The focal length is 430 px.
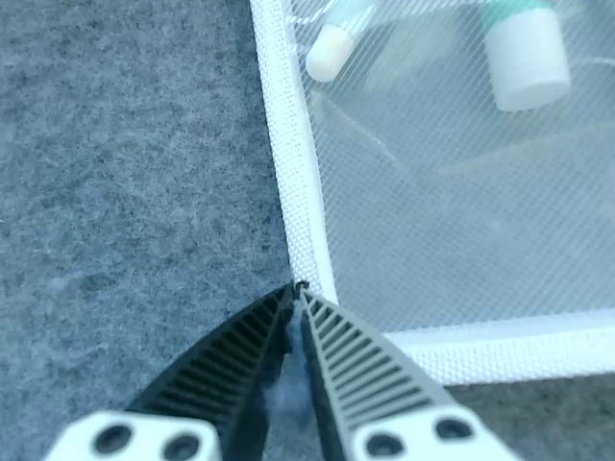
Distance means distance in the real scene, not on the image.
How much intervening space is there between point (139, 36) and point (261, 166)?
0.242 feet

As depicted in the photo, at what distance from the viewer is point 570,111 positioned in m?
0.15

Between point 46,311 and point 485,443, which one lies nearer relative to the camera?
point 485,443

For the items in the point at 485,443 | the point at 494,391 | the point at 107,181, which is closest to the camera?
the point at 485,443

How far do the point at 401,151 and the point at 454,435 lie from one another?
0.10 meters

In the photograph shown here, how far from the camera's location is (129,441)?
0.250 feet

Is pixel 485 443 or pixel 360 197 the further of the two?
pixel 360 197

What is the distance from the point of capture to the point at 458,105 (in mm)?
152

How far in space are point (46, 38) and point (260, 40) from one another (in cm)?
9.0

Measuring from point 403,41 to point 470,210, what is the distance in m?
0.07

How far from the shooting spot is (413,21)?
6.25 inches

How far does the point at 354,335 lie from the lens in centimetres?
10.8

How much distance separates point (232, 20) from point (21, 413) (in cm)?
16.0

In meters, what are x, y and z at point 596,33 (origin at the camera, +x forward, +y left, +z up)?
(0.149, -0.099, 0.068)

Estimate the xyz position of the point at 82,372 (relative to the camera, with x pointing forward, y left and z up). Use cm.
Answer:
(14.9, 7.7, -4.9)

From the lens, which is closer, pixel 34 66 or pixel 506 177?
pixel 506 177

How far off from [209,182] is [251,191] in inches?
0.63

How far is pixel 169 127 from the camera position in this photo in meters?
0.16

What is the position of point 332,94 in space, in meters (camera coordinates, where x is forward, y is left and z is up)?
(0.156, -0.008, 0.048)

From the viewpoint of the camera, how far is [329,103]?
156 mm

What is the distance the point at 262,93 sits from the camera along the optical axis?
6.32 inches

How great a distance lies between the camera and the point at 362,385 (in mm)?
91

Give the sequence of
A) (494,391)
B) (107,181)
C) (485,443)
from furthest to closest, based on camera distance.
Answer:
(107,181) → (494,391) → (485,443)
